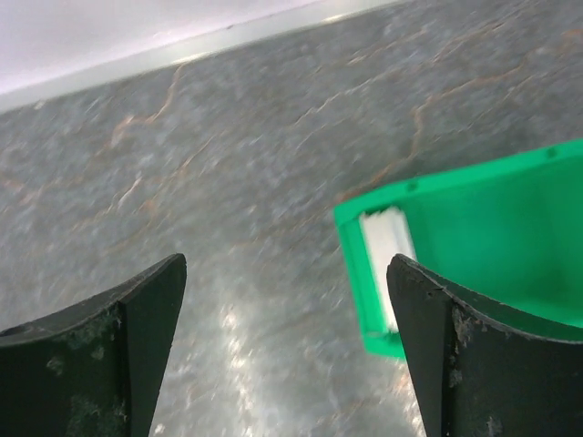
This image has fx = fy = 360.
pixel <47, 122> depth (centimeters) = 38
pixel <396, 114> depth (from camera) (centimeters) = 32
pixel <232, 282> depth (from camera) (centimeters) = 34
